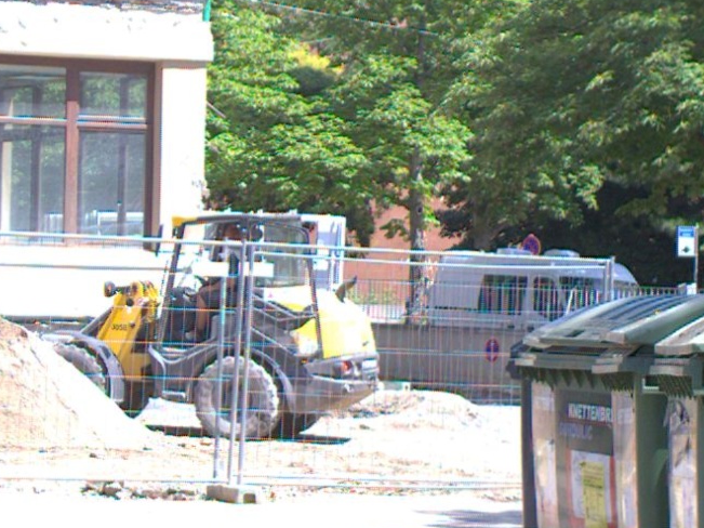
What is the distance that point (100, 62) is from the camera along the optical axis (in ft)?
163

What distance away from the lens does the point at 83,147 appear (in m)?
49.3

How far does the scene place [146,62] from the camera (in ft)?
164

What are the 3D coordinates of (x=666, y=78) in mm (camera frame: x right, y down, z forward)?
(4891, -2861, 58236)

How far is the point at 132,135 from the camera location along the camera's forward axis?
4990 cm

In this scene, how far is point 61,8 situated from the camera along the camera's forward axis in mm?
49143

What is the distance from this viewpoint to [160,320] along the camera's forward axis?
41142 millimetres

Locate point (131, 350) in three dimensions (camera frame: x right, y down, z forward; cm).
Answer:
(-243, 94, 4081)

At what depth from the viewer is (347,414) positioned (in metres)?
41.3

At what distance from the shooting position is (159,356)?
41.1m

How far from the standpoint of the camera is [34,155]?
5553 cm
